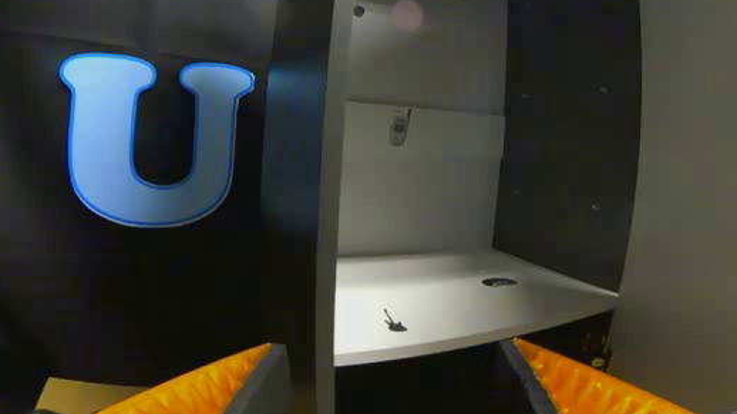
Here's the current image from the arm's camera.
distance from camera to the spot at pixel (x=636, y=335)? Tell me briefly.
About 44.6 centimetres from the camera.
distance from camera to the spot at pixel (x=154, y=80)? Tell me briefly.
About 64.6 centimetres from the camera.
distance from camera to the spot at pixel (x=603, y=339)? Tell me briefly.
About 48.8 centimetres from the camera.
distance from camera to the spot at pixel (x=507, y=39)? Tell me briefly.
About 66.9 centimetres from the camera.
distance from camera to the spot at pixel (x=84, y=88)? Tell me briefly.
About 59.6 centimetres from the camera.
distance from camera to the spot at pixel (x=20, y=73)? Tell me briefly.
About 53.7 centimetres from the camera.
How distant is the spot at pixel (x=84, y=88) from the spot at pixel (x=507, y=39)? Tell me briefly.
Approximately 69.4 centimetres.
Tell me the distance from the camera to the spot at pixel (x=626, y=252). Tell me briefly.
Depth: 47.2 centimetres.
